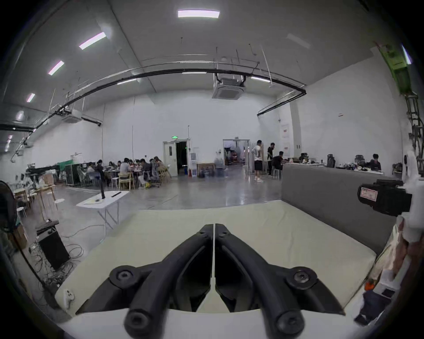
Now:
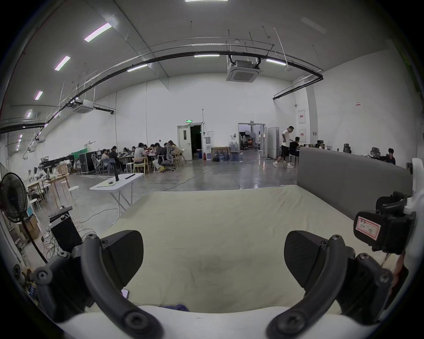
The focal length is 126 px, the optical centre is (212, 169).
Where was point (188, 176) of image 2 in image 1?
[174, 192]
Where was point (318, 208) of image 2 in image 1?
[303, 221]
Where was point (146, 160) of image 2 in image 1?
[131, 176]
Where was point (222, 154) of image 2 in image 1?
[207, 170]
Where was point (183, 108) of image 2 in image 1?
[169, 124]
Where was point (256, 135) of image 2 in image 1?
[240, 150]
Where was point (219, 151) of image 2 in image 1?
[204, 167]
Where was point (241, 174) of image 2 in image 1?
[226, 190]
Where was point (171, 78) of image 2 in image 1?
[159, 93]
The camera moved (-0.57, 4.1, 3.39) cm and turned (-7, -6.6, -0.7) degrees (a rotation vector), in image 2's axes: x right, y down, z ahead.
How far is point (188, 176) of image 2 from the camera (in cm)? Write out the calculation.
Match in image 1: (174, 192)
Lens distortion: small
Without the rotation = (174, 192) rotated by (7, 6.6, 0.7) degrees = (190, 176)
Parallax in x = 190 − 188 = 2 px, too small to triangulate
Depth by eye ≈ 406.3 cm
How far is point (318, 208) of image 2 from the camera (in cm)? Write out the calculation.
Match in image 1: (303, 221)
Lens distortion: too large to triangulate
Depth by eye ≈ 83.0 cm
